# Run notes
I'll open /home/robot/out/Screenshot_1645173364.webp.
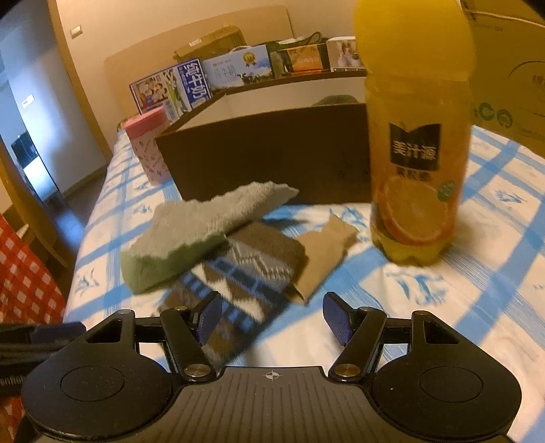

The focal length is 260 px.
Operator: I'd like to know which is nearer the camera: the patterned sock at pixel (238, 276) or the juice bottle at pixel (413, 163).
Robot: The juice bottle is in front.
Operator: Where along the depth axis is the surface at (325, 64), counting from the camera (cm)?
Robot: The camera is 66.3 centimeters from the surface at (325, 64).
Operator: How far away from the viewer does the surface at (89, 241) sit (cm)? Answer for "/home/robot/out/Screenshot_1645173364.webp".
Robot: 37.0 centimeters, roughly.
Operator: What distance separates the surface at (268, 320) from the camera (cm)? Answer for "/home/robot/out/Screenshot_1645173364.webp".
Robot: 20.2 centimeters from the camera.
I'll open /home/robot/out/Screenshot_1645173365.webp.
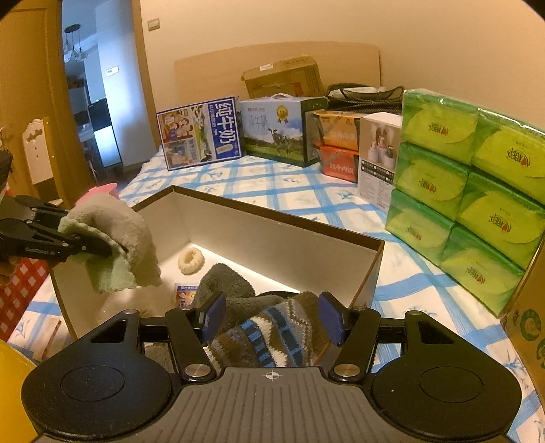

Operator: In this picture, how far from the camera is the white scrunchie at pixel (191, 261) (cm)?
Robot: It's about 39.7 centimeters away.
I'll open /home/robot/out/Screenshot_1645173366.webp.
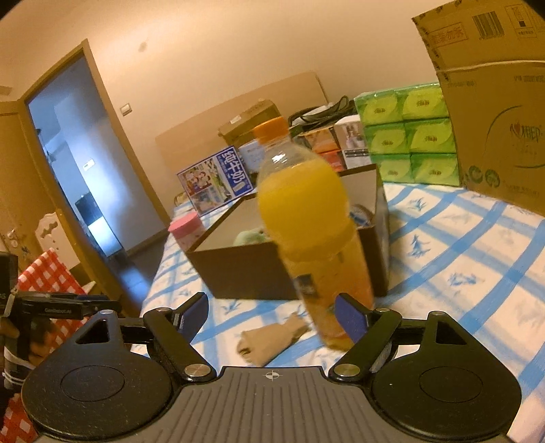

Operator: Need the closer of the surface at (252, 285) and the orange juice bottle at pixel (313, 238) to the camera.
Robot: The orange juice bottle at pixel (313, 238), it seems.
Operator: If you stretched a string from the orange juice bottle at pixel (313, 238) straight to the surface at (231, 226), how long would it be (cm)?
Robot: Straight line: 38.1 centimeters.
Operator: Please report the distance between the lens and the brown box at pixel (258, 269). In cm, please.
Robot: Its depth is about 39.9 centimeters.
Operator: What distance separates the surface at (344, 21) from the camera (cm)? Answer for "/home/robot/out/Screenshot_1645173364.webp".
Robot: Roughly 104.5 centimeters.
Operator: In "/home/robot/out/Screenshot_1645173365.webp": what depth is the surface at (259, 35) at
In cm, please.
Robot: It's 123.2 centimeters away.
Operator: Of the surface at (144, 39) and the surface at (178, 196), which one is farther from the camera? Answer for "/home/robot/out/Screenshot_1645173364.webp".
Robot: Probably the surface at (144, 39).
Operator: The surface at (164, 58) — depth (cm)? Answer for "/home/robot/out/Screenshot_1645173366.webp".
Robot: It's 147.1 centimeters away.
